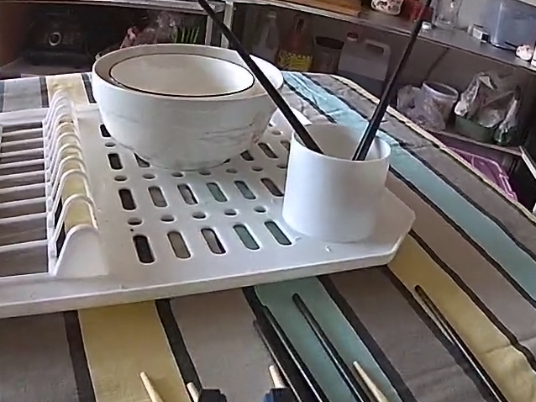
Q: Is a rightward sweep from the image centre the one that risks meeting the white drying rack at x=11, y=212?
A: no
Q: Were the bowl at x=174, y=106 exchanged with an item placed at the very middle of the picture, in which direction, right or left, would the bowl at x=174, y=106 be carried?
A: right
